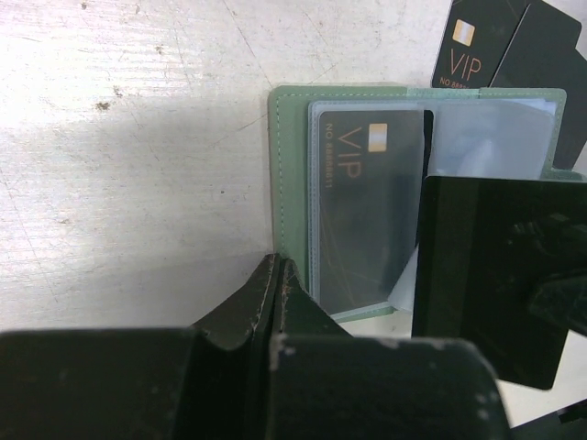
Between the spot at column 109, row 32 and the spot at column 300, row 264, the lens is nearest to the spot at column 109, row 32.
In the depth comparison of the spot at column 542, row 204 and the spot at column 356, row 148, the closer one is the spot at column 542, row 204.
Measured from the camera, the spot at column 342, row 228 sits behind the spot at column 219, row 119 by 22 millimetres.
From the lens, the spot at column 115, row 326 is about 134 millimetres away.
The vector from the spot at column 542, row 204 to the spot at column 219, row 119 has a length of 113 millimetres.
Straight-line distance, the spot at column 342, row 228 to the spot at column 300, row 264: 23 millimetres.
